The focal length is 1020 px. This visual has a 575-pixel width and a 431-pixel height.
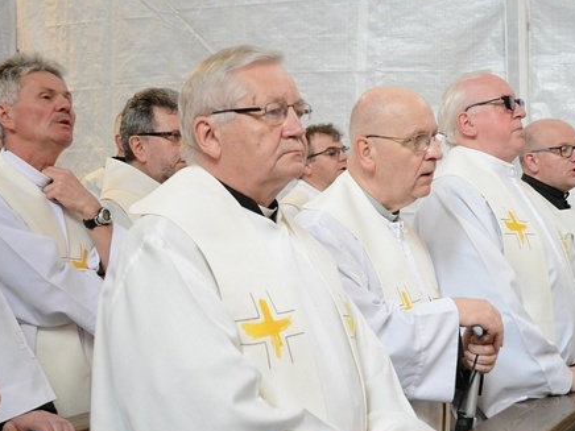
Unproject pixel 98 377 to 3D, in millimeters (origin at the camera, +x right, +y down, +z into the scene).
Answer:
(-455, 390, 2481)

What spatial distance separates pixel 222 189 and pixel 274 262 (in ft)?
0.81

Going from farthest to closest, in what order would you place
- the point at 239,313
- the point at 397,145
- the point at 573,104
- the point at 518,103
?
the point at 573,104 → the point at 518,103 → the point at 397,145 → the point at 239,313

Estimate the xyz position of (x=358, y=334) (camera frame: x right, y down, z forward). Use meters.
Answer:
(0.20, 0.34, 2.91)

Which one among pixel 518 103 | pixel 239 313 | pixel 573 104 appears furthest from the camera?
pixel 573 104

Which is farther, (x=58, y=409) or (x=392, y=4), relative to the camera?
(x=392, y=4)

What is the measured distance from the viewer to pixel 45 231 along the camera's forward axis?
14.0ft

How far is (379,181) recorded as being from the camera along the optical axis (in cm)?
407

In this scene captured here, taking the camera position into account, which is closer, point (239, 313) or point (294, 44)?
point (239, 313)

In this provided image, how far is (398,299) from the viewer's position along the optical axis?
152 inches

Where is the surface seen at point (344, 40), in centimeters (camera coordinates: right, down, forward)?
(37, -114, 662)

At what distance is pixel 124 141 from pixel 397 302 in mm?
2381

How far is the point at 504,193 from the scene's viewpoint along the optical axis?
185 inches

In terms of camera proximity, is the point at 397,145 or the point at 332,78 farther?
the point at 332,78

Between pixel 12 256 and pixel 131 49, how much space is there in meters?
3.48

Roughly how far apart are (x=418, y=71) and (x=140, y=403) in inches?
177

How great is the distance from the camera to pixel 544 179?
19.6ft

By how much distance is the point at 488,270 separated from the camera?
427 cm

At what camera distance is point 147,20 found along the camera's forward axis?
716 centimetres

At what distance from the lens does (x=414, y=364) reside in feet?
11.4

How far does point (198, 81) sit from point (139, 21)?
4466 mm

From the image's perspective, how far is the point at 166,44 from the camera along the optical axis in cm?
711

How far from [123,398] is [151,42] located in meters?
5.07
